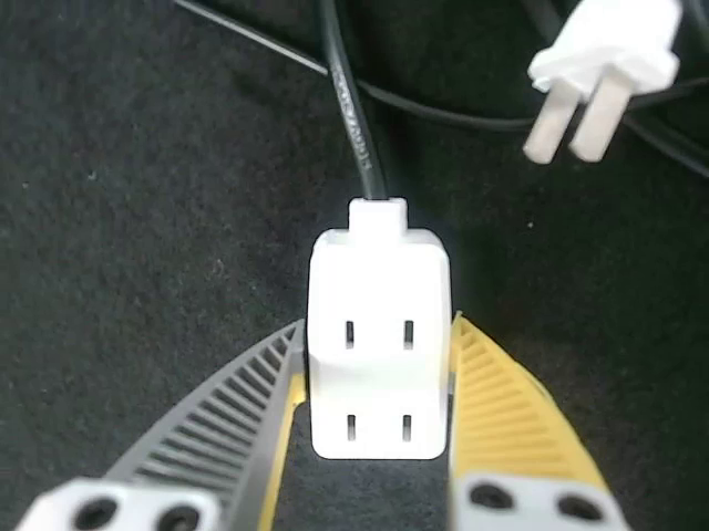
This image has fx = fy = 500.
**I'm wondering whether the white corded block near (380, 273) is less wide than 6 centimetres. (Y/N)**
Y

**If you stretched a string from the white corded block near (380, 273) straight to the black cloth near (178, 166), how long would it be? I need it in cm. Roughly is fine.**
About 6 centimetres.

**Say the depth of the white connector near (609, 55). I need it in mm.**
Around 83 millimetres.

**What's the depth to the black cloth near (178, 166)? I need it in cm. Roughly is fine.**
12 centimetres or so.

